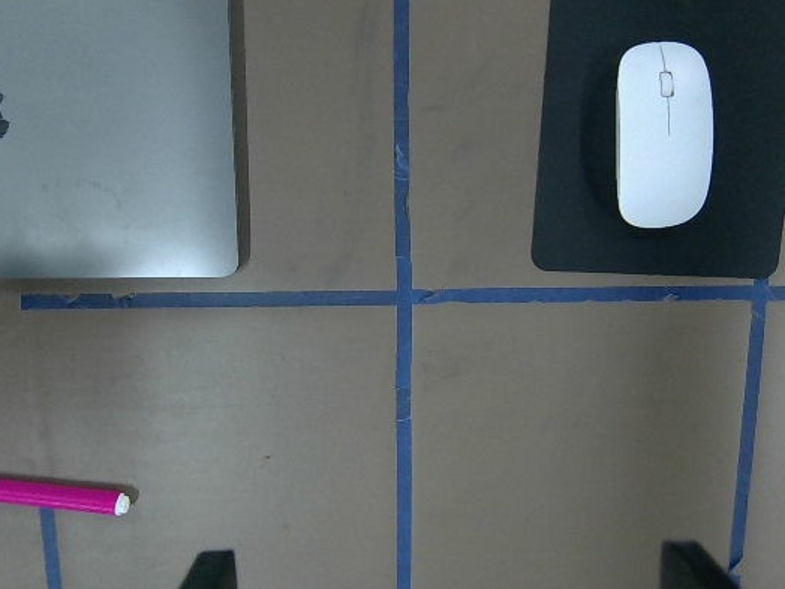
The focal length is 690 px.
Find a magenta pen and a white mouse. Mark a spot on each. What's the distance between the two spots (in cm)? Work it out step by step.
Magenta pen: pixel (54, 496), depth ≈ 46.6 cm
White mouse: pixel (664, 92), depth ≈ 41.5 cm
Offset in the image plane ≈ 46.8 cm
Depth offset = 46.6 - 41.5 = 5.1 cm
Total distance = √(offset in the image plane² + depth offset²) = √(46.8² + 5.1²) = 47.1 cm
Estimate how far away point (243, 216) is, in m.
0.45
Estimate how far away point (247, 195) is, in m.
0.44
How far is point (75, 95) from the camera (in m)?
0.43
